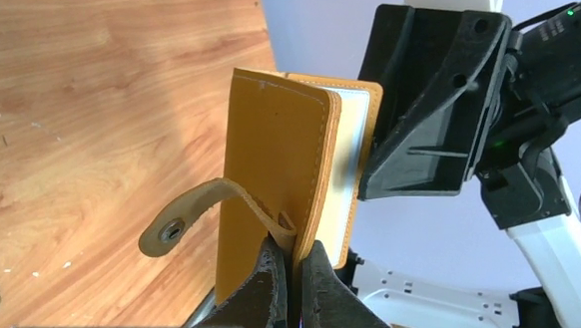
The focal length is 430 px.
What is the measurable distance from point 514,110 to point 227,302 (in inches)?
11.85

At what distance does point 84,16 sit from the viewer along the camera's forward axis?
0.376 metres

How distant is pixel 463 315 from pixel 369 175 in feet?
1.208

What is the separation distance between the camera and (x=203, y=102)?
0.526 metres

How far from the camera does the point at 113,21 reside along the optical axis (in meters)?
0.406

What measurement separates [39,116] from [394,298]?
404mm

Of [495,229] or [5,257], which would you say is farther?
[495,229]

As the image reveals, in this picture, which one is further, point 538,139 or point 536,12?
point 536,12

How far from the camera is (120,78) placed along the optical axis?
407 mm

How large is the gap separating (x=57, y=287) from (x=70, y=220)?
52mm

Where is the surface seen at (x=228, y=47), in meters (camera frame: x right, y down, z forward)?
(-0.083, -0.155, 0.591)

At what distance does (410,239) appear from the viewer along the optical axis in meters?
0.823

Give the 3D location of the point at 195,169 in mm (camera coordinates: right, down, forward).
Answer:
(-109, 8, 500)

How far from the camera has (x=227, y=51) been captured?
58.6cm

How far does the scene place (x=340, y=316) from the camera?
0.080 m

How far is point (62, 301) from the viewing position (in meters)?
0.328

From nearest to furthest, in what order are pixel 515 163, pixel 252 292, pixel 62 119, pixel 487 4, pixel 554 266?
pixel 252 292 < pixel 487 4 < pixel 515 163 < pixel 62 119 < pixel 554 266

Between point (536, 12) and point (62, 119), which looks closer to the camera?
point (62, 119)

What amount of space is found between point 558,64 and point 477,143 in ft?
0.299

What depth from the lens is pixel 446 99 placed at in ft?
0.715

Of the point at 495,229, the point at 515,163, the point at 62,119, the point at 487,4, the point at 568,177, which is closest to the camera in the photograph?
the point at 487,4

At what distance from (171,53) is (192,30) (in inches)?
2.22

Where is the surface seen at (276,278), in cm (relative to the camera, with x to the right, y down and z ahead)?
(-0.3, 2.8, 10.2)
